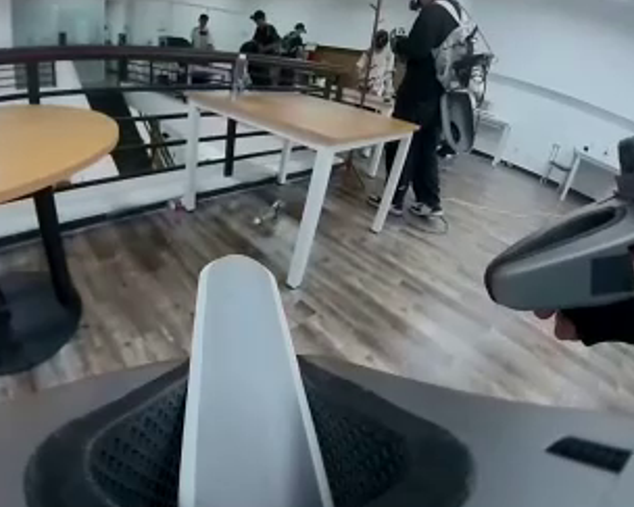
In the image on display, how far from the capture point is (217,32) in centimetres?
548.5

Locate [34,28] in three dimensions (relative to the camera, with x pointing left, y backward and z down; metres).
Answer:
(5.334, -3.548, -4.318)

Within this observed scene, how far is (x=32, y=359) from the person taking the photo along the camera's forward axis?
0.801 m

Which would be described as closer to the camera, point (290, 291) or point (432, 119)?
point (290, 291)

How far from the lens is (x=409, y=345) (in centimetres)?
141.6

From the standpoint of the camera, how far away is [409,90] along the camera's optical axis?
1981mm

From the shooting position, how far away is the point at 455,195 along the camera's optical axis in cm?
325.5

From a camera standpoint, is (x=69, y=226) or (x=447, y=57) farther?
(x=447, y=57)

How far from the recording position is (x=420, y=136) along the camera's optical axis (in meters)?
2.207

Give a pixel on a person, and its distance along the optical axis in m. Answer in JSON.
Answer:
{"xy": [428, 90], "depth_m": 1.927}

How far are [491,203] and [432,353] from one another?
2.535m

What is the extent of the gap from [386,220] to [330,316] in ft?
3.852

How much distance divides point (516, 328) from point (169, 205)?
83.47 inches

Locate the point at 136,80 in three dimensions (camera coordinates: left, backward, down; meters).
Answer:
(3.668, -5.199, -3.599)

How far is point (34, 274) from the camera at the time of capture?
1066mm

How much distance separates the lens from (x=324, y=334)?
134.0 centimetres

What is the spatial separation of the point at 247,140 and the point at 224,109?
1261 millimetres
